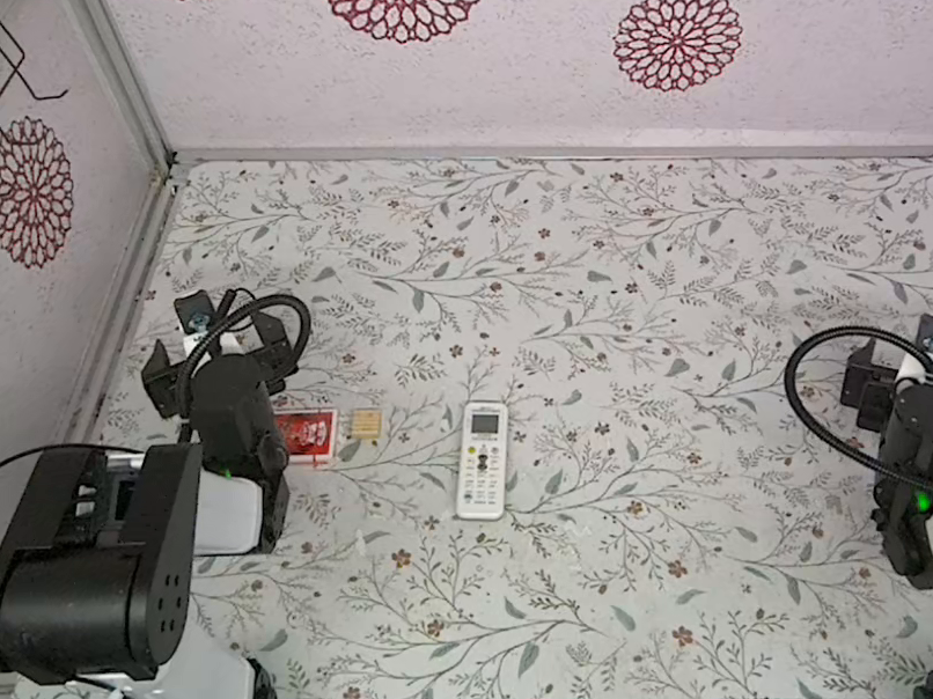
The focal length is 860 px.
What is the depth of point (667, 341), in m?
1.04
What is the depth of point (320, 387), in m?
1.00
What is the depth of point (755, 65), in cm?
117.8
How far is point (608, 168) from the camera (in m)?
1.23
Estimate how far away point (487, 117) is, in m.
1.25
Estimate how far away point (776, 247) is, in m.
1.13
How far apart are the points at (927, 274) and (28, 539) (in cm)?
101.5
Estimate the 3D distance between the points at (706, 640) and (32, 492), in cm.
60.5
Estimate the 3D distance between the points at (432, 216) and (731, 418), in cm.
46.9
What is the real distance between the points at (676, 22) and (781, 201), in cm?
28.4
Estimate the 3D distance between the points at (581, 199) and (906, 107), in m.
0.49
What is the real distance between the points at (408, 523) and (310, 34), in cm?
62.8
